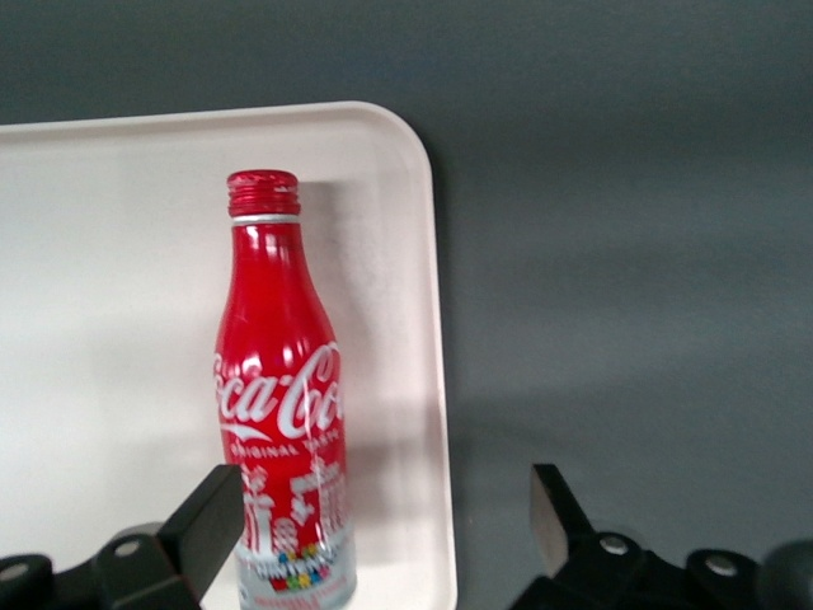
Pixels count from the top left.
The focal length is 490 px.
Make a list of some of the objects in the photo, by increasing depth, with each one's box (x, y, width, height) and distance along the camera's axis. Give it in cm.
1. red Coca-Cola bottle: [215, 170, 141, 440], 18.6 cm
2. white tray: [0, 103, 456, 507], 23.4 cm

